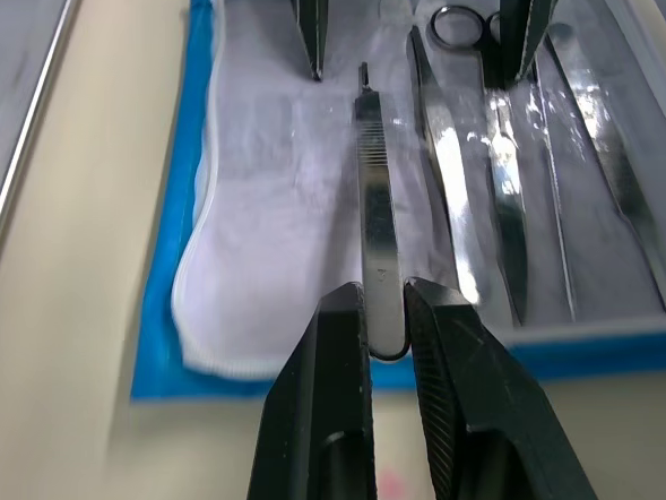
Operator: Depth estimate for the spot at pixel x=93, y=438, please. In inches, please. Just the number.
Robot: 4.9
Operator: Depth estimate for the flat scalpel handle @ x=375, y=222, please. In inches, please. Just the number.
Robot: 4.6
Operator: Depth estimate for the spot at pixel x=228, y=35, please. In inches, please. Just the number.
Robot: 7.1
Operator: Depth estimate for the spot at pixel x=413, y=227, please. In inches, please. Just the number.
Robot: 5.6
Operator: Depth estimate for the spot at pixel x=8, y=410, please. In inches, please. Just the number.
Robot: 5.1
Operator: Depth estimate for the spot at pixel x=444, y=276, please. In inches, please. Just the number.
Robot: 5.3
